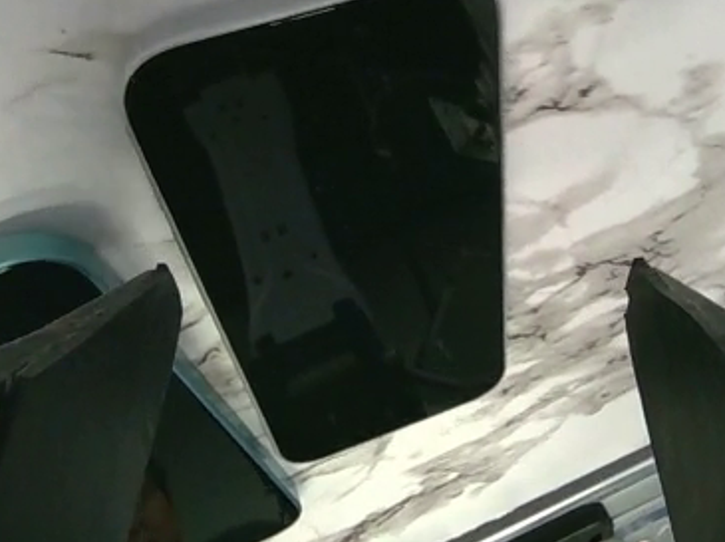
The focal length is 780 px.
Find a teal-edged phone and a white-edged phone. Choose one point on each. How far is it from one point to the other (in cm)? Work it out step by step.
Teal-edged phone: pixel (199, 497), depth ≈ 21.7 cm
White-edged phone: pixel (316, 209), depth ≈ 16.8 cm
Offset across the image ≈ 9.2 cm
Depth offset = 21.7 - 16.8 = 4.9 cm
Straight-line distance = √(offset across the image² + depth offset²) = √(9.2² + 4.9²) = 10.4 cm
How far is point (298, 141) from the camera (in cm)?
15.4
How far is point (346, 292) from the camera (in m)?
0.188
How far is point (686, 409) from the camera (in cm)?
11.2
